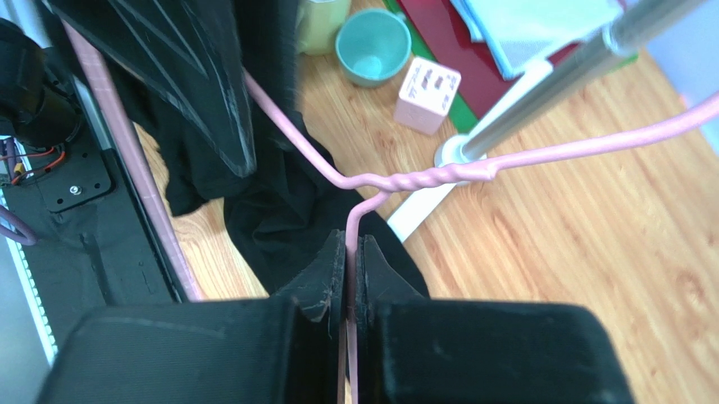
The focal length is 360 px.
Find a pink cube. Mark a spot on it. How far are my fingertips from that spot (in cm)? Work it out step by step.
Where the fingertips would meet: pixel (353, 242), depth ≈ 14.9 cm
Pink cube: pixel (430, 85), depth ≈ 41.7 cm
Forward = object depth - fingertip depth = 41.7 - 14.9 = 26.8 cm
Right of the fingertips ≈ 8.8 cm
Down from the fingertips ≈ -15.1 cm
Straight-line distance = sqrt(forward^2 + right^2 + down^2) = sqrt(26.8^2 + 8.8^2 + (-15.1)^2) = 32.0 cm
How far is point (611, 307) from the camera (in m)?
0.44
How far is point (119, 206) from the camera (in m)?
0.41
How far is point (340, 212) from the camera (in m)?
0.41
